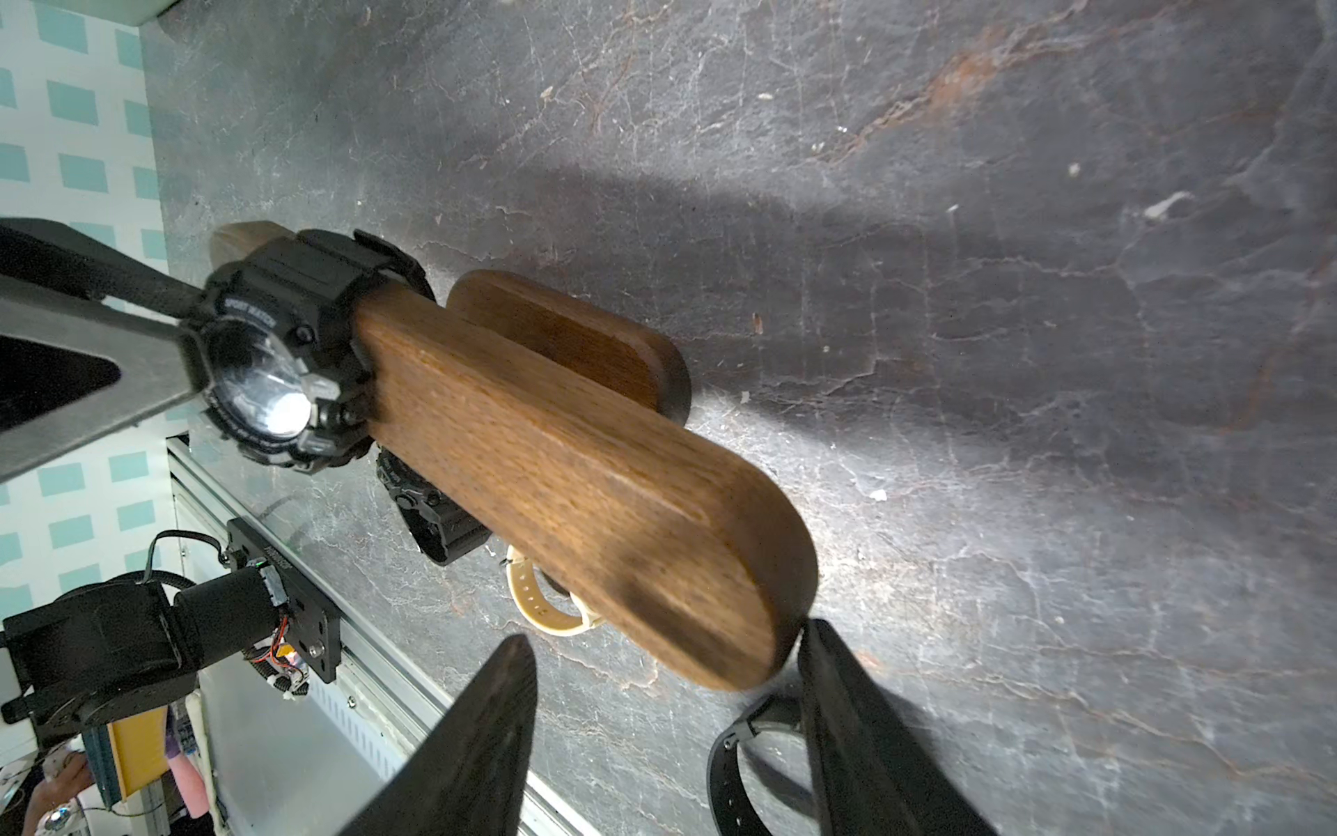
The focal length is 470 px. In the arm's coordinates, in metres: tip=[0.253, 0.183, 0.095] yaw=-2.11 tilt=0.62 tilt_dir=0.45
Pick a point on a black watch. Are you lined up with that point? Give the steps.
Black watch: at (266, 364)
Spot straight below the gripper: (673, 656)
Gap right in the image ≈ -0.126 m
Gap up in the image ≈ 0.054 m
Image right, in the arm's axes = (cos(yaw), sin(yaw)) = (cos(-2.11), sin(-2.11)) = (-0.513, -0.858)
Image up, in the arm's axes = (-sin(yaw), cos(yaw)) = (0.858, -0.513)
Move = gap right × image right + gap up × image up = -0.126 × (-0.513, -0.858) + 0.054 × (0.858, -0.513) = (0.111, 0.080) m
Goal = tip + move = (0.253, 0.183) + (0.111, 0.080) = (0.364, 0.263) m
Distance to move = √(0.111² + 0.080²) = 0.137 m
Lined up (within 0.02 m)? 0.137 ≥ 0.02, so no
